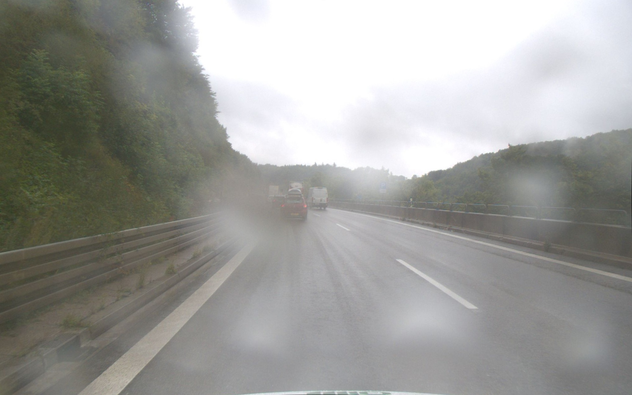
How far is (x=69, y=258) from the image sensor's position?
21.8ft

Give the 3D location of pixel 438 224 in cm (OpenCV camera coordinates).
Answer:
(620, 153, 2817)

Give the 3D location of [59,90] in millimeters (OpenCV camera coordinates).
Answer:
(-6921, -2623, 14063)

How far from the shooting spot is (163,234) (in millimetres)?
10992

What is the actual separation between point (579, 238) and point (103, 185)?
13013 millimetres

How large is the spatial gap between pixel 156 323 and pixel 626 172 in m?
23.1

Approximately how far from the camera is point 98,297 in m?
7.08

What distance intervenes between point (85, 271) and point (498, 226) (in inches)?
698

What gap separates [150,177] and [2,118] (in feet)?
27.1

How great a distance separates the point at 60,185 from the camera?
11.2 m

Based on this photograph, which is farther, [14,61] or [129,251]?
[14,61]

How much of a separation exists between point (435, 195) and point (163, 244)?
48.6m

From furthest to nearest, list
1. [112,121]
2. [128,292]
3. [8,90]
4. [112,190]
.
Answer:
[112,121] → [112,190] → [8,90] → [128,292]

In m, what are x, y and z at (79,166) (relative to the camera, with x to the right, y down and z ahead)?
(-5.77, -0.63, 12.68)

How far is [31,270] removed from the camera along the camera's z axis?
18.5ft

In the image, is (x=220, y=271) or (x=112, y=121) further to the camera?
(x=112, y=121)

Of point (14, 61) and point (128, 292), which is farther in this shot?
point (14, 61)

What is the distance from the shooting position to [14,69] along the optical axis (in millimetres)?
14518

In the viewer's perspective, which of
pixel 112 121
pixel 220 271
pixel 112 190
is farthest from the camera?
pixel 112 121

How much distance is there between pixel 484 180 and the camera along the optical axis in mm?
44887

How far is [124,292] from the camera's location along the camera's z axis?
290 inches

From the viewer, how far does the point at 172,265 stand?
9680 mm

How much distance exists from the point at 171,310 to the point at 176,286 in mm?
2131
